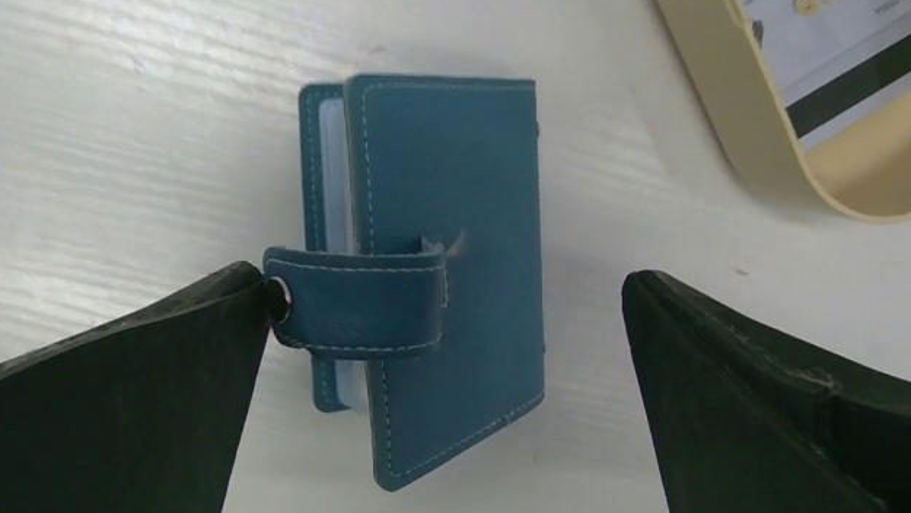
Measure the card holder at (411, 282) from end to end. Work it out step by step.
True span ≈ 10.0 cm
Endpoints: (396, 76), (410, 481)
Span in the image = √((410 - 396)² + (481 - 76)²) = 405 px
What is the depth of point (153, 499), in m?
0.091
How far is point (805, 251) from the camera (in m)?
0.245
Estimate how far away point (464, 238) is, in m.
0.168
